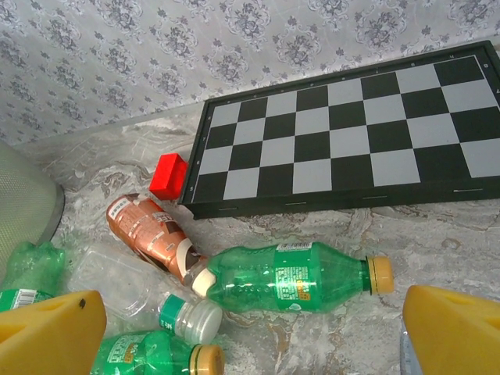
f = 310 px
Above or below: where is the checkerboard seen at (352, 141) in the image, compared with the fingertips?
In the image, the checkerboard seen at (352, 141) is above the fingertips.

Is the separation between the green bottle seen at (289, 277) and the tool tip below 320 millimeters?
yes

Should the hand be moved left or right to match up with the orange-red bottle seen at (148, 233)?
The answer is left.

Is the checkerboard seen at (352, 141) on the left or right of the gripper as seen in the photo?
That's right.

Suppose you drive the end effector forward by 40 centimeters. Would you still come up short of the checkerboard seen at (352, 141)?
no

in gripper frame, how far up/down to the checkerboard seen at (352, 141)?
The up/down move of the end effector in its own frame that lines it up with the checkerboard seen at (352, 141) is 0.9 inches down.

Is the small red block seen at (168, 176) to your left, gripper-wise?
yes

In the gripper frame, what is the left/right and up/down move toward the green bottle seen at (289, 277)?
Aligning the claw with the green bottle seen at (289, 277) in the gripper's own frame takes 1.2 inches right and 4.0 inches down.

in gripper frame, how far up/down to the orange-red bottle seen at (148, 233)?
Move the gripper 4.6 inches down.

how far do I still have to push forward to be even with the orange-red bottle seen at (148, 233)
8.3 inches along the approach axis.

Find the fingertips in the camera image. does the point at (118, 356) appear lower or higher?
The point at (118, 356) is lower in the camera image.

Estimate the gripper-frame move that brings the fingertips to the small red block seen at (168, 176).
Shift 4.4 inches left, 3.6 inches down and 12.2 inches forward.

